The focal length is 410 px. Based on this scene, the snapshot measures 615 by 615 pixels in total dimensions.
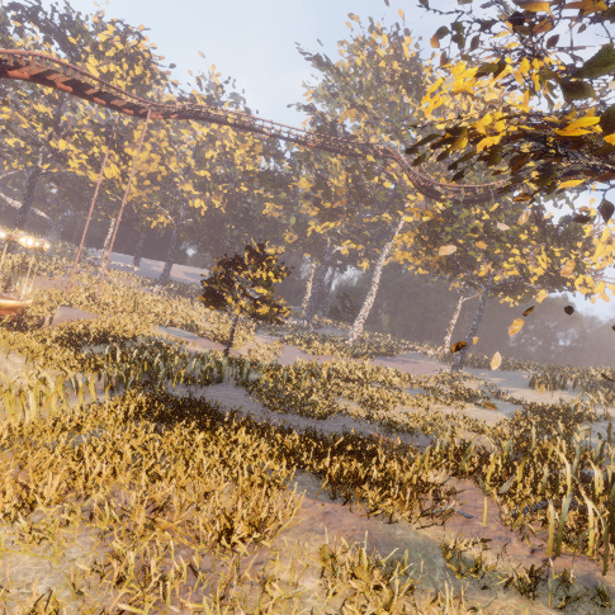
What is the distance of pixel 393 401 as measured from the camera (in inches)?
666

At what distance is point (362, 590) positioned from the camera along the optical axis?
4.55m

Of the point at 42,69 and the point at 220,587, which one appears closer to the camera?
the point at 220,587

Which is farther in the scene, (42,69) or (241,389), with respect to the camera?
(42,69)

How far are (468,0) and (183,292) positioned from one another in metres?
70.5

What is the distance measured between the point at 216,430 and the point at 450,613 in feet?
22.0

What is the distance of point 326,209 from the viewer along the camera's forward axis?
51346 millimetres

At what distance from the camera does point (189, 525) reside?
5655 millimetres

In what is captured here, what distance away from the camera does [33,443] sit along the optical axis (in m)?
8.71

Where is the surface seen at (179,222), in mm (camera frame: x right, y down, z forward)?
(-23010, -15181, 76860)

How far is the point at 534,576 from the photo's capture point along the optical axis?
4.96 metres

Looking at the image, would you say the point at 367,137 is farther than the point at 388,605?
Yes

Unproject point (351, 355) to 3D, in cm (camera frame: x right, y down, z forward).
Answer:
(388, 420, 3427)

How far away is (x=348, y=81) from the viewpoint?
5469cm

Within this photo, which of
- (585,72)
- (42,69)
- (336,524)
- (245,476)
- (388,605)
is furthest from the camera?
(42,69)

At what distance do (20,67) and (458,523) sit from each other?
22985mm

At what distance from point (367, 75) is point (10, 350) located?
5148 cm

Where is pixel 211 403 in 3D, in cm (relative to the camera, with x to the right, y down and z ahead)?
(-307, 315, 1318)

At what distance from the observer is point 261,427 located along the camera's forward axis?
10660mm

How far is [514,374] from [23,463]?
35679mm

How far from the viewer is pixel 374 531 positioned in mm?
6118

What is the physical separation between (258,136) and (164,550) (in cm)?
8277

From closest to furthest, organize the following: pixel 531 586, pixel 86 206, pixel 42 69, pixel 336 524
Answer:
pixel 531 586 < pixel 336 524 < pixel 42 69 < pixel 86 206
